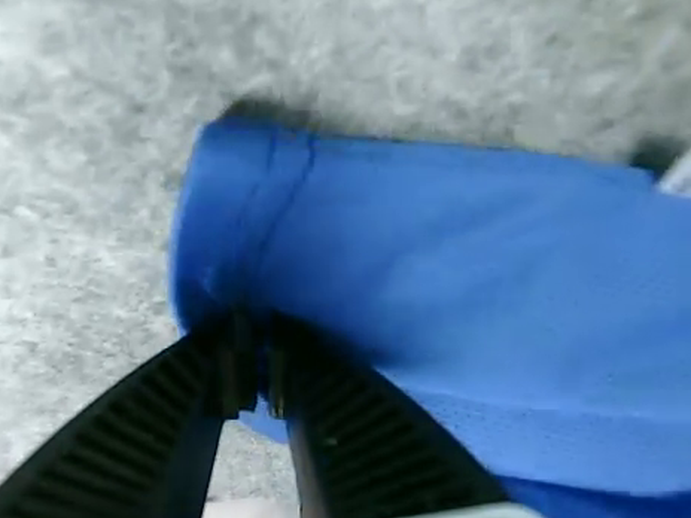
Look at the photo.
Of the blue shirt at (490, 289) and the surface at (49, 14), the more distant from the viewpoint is the blue shirt at (490, 289).
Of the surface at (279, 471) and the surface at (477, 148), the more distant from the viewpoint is the surface at (279, 471).
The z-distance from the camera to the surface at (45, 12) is 8.9 cm.
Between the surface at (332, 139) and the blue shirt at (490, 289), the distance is 4.2 cm.
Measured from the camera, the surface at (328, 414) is 10.1 cm away.
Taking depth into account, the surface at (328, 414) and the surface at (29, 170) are 6.3 cm apart.
